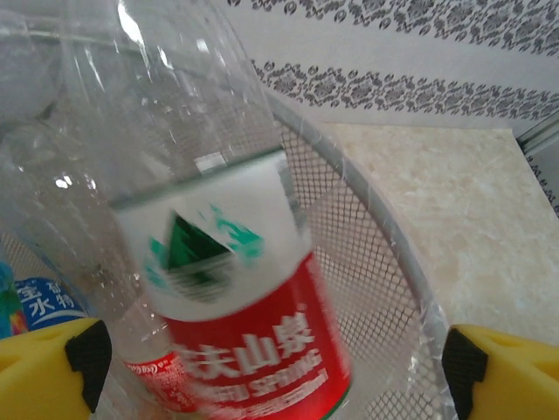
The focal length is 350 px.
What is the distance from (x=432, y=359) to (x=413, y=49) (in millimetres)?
431

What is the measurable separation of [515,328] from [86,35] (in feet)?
1.96

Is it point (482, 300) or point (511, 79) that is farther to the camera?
point (511, 79)

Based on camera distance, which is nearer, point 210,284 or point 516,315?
point 210,284

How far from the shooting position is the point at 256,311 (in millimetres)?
107

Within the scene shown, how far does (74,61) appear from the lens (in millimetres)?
143

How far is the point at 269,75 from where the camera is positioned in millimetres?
432

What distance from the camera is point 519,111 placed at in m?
0.63

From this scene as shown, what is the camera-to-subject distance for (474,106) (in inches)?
23.04

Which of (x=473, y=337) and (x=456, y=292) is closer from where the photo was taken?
(x=473, y=337)

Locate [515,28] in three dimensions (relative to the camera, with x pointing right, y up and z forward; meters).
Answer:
(0.314, 0.239, 0.441)

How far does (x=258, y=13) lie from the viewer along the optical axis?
0.35 metres

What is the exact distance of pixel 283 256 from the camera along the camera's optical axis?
11.0cm

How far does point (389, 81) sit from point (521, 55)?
19.6cm

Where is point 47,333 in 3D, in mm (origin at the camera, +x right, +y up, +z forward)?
(-54, -29, 81)

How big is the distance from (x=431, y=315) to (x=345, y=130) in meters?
0.46

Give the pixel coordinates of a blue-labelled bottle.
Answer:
(35, 302)

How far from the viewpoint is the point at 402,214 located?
51.2 cm

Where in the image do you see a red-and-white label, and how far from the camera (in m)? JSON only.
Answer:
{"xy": [236, 324], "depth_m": 0.108}
